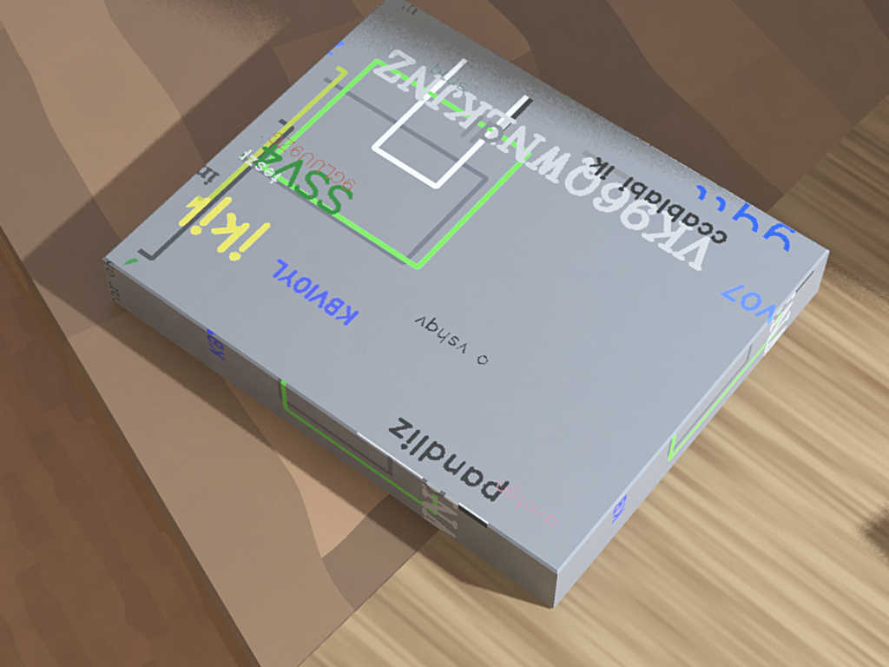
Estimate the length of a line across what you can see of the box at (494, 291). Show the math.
Real span ≈ 18.4 cm
Edge pixels: (252, 122), (698, 434)
Span in pixels = √((698 − 252)² + (434 − 122)²) = 544 px
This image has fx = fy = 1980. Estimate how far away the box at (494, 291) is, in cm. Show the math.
Depth = focal length × real span ÷ span in pixels = 1980 × 18.4 ÷ 544 = 67.0 cm
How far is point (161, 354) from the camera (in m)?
0.648
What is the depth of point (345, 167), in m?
0.661
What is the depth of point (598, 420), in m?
0.607
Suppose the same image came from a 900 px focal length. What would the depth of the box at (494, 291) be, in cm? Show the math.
Depth = focal length × real span ÷ span in pixels = 900 × 18.4 ÷ 544 = 30.4 cm
